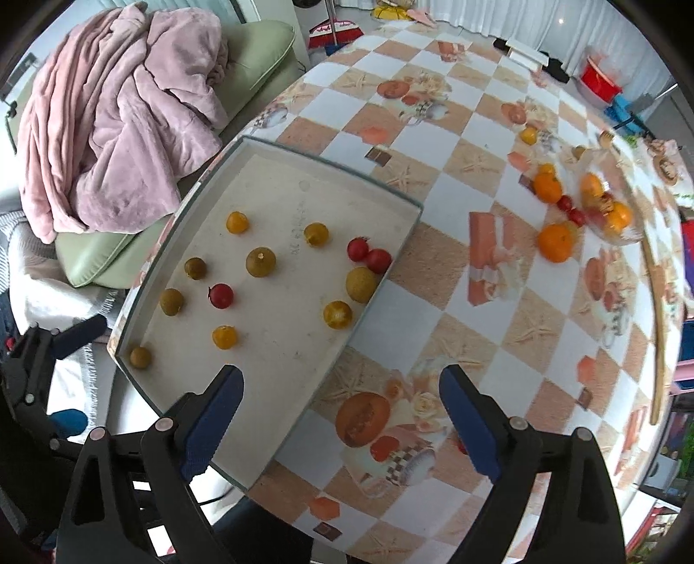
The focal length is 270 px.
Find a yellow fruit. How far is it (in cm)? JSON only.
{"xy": [362, 283], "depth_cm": 20.8}
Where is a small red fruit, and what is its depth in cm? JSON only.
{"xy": [220, 294], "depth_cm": 22.4}
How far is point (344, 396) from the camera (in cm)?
21.7
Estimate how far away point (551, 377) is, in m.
0.191
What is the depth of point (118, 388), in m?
0.830
